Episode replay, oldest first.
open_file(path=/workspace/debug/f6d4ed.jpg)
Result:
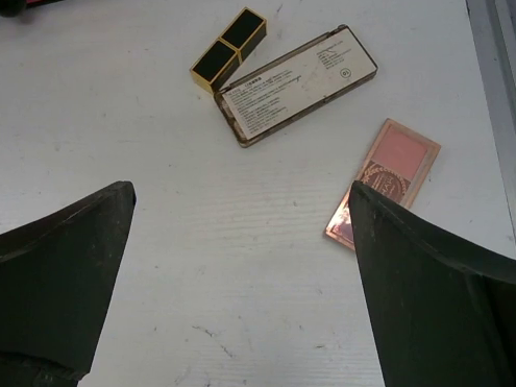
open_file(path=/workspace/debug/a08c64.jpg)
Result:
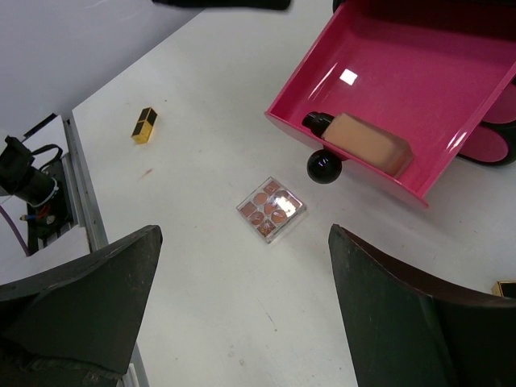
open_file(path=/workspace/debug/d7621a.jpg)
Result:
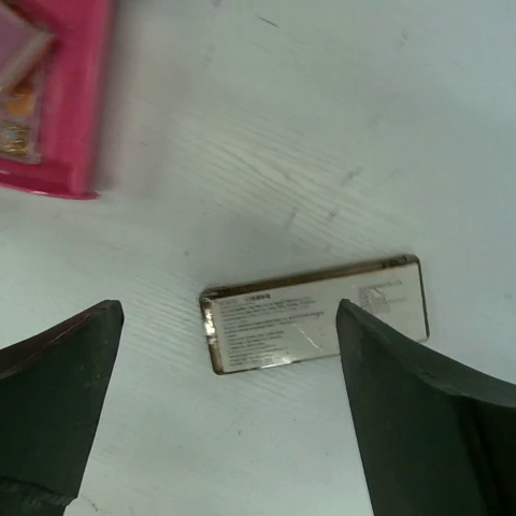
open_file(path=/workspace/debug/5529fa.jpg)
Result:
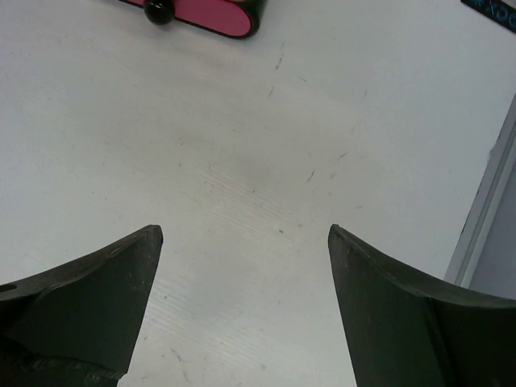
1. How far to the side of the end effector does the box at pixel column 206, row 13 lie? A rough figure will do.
Left by 2 inches.
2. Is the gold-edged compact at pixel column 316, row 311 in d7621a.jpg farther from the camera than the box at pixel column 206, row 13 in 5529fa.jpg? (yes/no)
No.
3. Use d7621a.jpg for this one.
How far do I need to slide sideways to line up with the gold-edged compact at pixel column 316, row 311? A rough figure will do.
Right by 2 inches.
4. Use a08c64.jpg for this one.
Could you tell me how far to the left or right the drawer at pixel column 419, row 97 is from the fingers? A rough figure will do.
Right by 6 inches.
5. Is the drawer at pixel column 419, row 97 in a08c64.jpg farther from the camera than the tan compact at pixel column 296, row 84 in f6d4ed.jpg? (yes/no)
No.
